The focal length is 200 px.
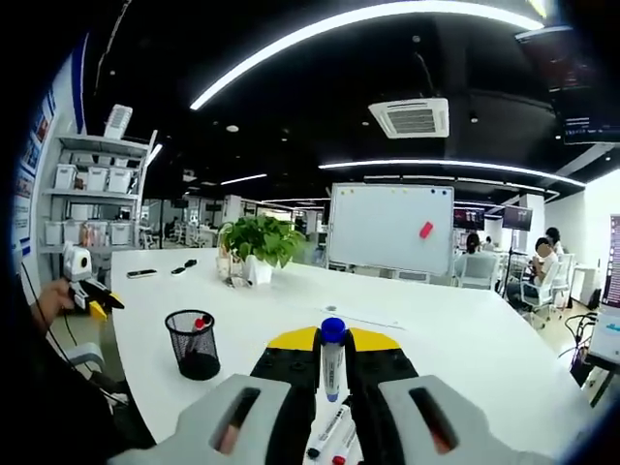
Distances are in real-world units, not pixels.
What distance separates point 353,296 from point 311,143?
3.466m

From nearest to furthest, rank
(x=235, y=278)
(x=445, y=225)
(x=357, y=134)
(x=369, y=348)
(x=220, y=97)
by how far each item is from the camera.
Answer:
(x=369, y=348), (x=235, y=278), (x=445, y=225), (x=220, y=97), (x=357, y=134)

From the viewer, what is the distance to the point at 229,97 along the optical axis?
212.4 cm

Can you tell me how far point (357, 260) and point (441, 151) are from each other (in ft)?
10.175

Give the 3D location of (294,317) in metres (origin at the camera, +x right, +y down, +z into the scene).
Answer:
(-0.090, 0.234, 0.556)

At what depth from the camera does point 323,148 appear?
148.13 inches

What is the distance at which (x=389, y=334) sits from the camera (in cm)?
46.6

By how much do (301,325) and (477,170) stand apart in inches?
208.67

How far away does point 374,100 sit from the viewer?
2.097m

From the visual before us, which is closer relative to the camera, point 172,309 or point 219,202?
point 172,309

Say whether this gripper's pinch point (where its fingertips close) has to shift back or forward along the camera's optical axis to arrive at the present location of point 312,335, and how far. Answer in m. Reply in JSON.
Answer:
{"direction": "back", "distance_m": 0.032}

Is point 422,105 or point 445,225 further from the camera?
point 422,105

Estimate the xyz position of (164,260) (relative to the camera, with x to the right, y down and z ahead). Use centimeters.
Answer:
(-104.0, 15.2, 101.2)

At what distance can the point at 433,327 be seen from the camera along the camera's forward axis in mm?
483

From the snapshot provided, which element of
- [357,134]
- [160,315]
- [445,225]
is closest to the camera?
[160,315]

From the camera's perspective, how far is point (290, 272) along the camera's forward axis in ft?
3.736

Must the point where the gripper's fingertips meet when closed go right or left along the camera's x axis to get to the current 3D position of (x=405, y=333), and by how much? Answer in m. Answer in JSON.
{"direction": "right", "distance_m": 0.200}

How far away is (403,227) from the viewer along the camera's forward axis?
131.8 centimetres

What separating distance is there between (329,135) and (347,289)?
3.084 metres

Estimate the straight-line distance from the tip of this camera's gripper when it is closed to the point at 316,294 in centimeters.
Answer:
68.2

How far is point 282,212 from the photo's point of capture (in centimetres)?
535.8

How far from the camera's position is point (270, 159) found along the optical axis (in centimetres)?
436.8

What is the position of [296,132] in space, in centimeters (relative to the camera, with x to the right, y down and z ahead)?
(-48.6, -180.8, 318.6)

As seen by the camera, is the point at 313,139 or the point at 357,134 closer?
the point at 357,134

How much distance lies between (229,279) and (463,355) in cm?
89.4

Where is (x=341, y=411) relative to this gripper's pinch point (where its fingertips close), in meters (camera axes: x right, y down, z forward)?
(0.011, 0.184, 0.075)

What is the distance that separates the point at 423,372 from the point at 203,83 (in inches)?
126.63
